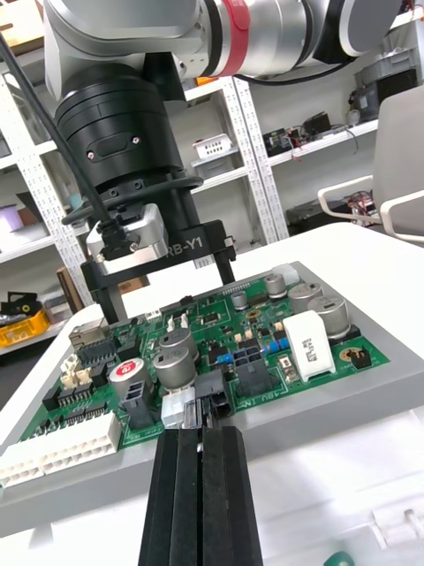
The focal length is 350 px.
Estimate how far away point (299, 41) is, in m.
0.368
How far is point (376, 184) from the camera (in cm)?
146.8
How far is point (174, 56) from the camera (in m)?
0.311
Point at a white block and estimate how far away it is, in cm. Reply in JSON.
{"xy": [311, 350], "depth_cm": 14.6}
